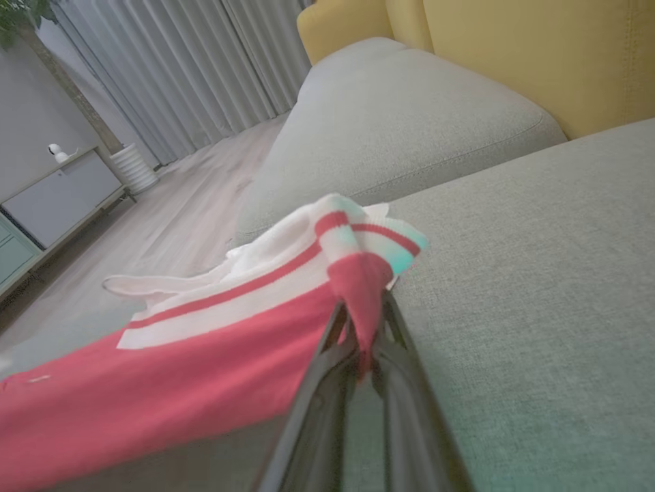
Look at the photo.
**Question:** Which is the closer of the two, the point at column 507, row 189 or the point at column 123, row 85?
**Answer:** the point at column 507, row 189

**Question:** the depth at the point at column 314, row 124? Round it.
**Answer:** 3 ft

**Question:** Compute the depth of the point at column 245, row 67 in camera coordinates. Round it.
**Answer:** 11 ft

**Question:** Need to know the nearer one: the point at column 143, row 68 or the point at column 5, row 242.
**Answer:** the point at column 5, row 242

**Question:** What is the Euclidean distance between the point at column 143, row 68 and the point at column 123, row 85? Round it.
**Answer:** 1 ft

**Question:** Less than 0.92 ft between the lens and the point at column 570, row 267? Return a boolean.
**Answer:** true

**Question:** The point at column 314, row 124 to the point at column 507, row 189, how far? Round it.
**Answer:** 2 ft

